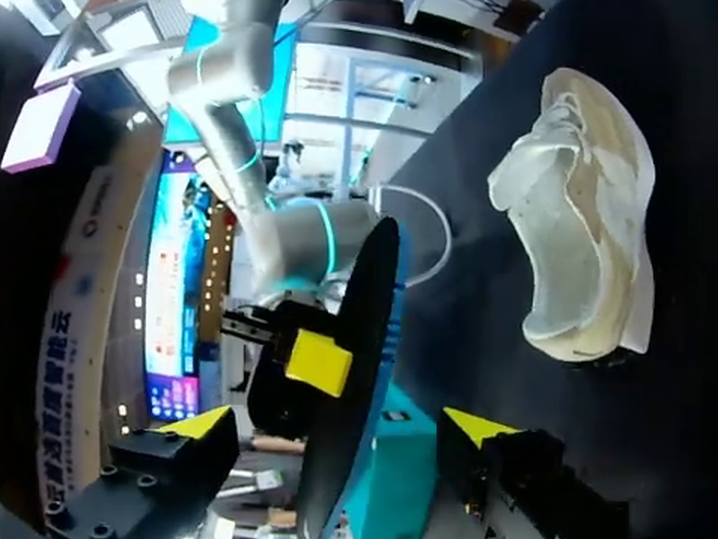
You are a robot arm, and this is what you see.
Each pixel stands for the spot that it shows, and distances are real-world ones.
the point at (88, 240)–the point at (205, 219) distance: 2.60 m
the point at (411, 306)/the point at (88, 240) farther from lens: The point at (88, 240)
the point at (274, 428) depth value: 0.23 m
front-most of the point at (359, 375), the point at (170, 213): The point at (359, 375)
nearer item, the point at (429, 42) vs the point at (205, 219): The point at (429, 42)
